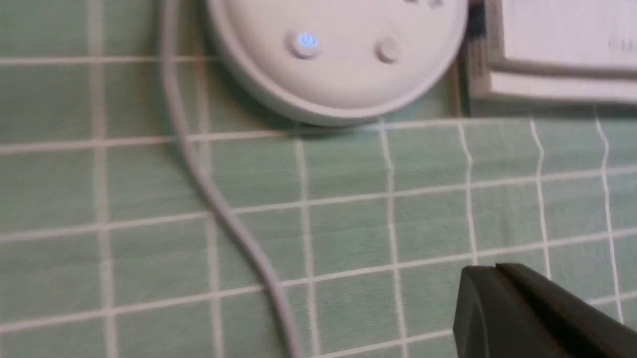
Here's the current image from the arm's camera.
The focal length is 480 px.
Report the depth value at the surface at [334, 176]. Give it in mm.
262 millimeters
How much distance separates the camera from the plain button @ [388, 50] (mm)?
240 millimeters
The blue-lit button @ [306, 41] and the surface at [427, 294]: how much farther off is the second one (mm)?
43 millimeters
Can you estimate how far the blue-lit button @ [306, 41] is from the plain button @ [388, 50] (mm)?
42 millimeters
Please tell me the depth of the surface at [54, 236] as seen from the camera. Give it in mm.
227 millimeters
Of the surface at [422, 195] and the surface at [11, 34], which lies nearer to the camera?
The surface at [11, 34]
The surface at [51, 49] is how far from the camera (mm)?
231 millimeters
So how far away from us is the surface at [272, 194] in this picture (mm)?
253 millimeters
